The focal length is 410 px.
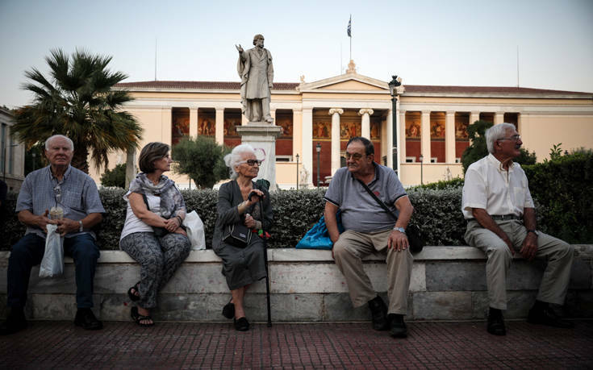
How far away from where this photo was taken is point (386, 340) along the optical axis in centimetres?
313

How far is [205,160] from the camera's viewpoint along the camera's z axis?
28.2 m

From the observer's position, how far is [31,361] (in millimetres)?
2660

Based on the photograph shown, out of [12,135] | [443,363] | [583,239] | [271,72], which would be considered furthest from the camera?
[12,135]

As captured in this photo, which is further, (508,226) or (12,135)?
(12,135)

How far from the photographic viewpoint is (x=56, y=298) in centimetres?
365

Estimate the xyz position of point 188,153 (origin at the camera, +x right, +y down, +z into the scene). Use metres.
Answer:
(-7.39, -2.15, 28.02)

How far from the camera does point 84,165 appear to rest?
42.4ft

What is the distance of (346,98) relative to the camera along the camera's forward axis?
40406mm

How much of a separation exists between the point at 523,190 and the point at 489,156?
0.44m

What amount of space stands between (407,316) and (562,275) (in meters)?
1.34

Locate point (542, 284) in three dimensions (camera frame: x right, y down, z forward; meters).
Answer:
(2.11, 0.85, 3.52)

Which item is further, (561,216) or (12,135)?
(12,135)

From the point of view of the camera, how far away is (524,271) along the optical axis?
3740mm

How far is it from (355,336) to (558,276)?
182 centimetres

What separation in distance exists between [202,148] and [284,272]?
83.5 ft

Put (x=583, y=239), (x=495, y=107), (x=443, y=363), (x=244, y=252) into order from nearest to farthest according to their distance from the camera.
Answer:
(x=443, y=363), (x=244, y=252), (x=583, y=239), (x=495, y=107)

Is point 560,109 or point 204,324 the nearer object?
point 204,324

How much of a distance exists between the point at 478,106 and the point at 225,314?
145ft

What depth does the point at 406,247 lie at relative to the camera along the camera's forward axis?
10.9 feet

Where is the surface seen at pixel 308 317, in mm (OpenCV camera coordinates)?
(109, 1188, 3682)

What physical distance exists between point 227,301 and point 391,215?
1.66 m

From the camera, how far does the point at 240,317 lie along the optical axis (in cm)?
344
